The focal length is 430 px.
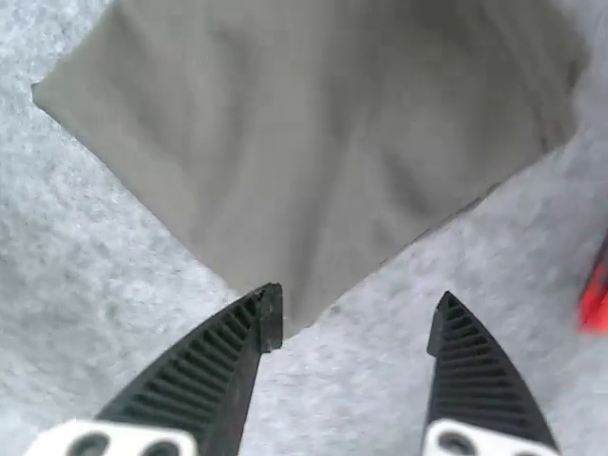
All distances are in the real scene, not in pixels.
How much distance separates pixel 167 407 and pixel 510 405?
6.6 centimetres

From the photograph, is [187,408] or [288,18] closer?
[187,408]

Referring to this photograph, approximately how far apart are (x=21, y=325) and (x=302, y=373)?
6.31 inches

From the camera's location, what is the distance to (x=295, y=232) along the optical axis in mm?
213

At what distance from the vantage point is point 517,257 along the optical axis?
0.212 m

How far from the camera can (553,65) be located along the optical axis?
0.180 m

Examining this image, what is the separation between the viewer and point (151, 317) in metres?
0.235

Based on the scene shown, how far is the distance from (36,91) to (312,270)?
0.499 ft

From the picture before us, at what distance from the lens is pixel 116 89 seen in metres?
0.192

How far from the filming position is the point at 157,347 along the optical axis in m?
0.242

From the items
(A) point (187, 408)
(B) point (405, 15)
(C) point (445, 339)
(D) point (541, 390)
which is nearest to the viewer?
(A) point (187, 408)

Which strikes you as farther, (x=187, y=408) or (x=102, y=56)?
(x=102, y=56)

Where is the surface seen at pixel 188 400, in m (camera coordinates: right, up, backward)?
(-0.025, -0.034, -0.086)

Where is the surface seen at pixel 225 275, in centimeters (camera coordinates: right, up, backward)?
(-4.6, -2.5, -22.3)

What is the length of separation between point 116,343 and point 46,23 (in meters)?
0.164

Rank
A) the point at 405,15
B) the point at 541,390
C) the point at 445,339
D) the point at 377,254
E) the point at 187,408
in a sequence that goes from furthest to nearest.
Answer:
the point at 541,390 → the point at 377,254 → the point at 405,15 → the point at 445,339 → the point at 187,408

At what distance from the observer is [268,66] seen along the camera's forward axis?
0.186 m

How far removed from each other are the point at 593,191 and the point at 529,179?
0.030 meters

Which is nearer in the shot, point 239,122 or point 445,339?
point 445,339

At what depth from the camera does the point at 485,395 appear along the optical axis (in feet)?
0.279

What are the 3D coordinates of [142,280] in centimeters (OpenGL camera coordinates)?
(-9.0, -2.7, -22.6)

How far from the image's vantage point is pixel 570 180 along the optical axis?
196mm
